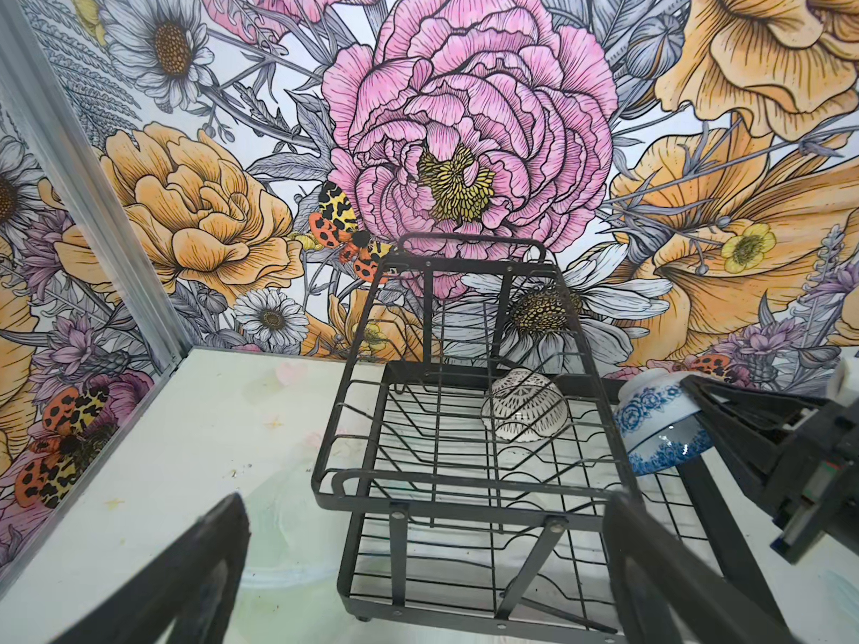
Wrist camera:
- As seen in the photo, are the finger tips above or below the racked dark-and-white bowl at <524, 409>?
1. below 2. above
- 1. below
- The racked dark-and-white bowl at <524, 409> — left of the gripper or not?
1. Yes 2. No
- 2. No
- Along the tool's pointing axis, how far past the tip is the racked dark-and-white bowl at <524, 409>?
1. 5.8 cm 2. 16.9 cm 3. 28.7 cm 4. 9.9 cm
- 3. 28.7 cm
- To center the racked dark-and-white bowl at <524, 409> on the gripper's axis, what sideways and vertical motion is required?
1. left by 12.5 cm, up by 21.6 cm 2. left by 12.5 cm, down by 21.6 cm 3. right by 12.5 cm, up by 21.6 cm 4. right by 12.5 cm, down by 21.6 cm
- 4. right by 12.5 cm, down by 21.6 cm
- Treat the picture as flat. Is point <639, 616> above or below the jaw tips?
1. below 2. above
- 1. below
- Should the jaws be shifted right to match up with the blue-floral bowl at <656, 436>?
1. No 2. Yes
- 2. Yes
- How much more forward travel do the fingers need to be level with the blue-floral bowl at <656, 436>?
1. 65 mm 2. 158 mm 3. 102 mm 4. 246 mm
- 2. 158 mm
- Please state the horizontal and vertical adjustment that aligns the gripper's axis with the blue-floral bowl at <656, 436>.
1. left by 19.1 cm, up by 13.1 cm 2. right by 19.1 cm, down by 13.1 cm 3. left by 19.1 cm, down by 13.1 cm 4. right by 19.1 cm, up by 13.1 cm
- 2. right by 19.1 cm, down by 13.1 cm
